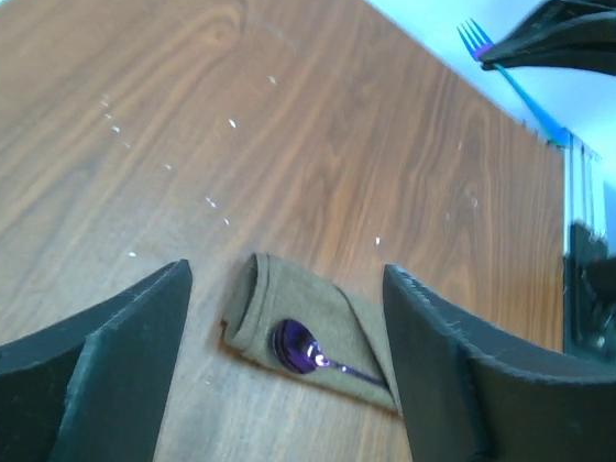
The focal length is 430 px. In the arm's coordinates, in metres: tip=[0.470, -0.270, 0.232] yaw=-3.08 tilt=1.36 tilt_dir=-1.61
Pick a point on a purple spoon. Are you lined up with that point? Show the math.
Purple spoon: pixel (295, 345)
Going straight down, the gripper lands at: (176, 360)
Offset right in the picture: about 0.085 m
Offset up in the picture: about 0.011 m
Picture right, in the arm's axes = (cos(yaw), sin(yaw)) = (cos(-3.08), sin(-3.08)) = (-0.998, -0.062)
Picture up, in the arm's axes = (-sin(yaw), cos(yaw)) = (0.062, -0.998)
Move = offset right * picture right + offset up * picture up = 0.085 * (-0.998, -0.062) + 0.011 * (0.062, -0.998) = (-0.084, -0.016) m
New position = tip + move = (0.470, -0.270) + (-0.084, -0.016) = (0.386, -0.286) m
Length of the move = sqrt((-0.084)^2 + (-0.016)^2) = 0.086 m
Lined up (within 0.02 m)? 0.086 >= 0.02, so no
